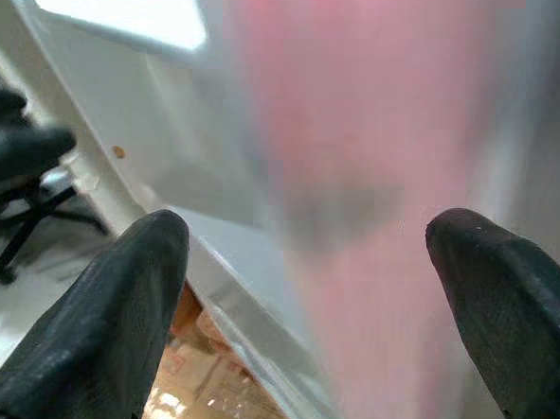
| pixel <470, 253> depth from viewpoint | 8 cm |
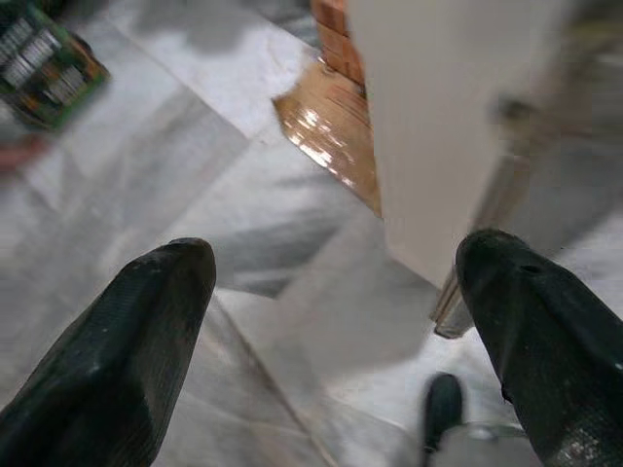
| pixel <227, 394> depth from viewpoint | 75 cm |
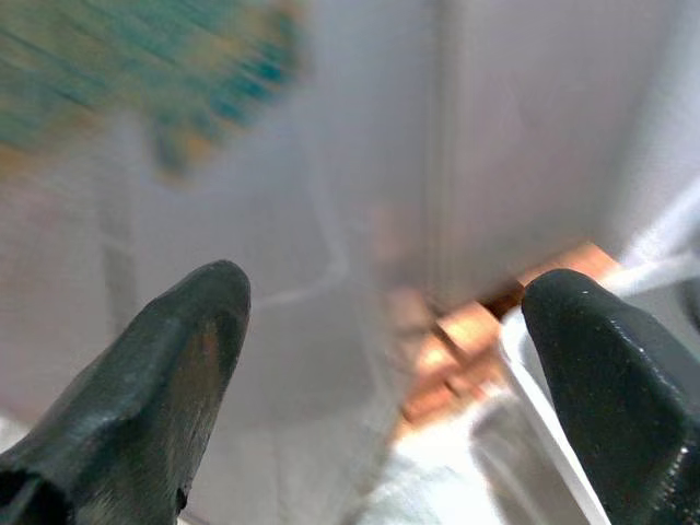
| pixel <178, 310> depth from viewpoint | 7 cm |
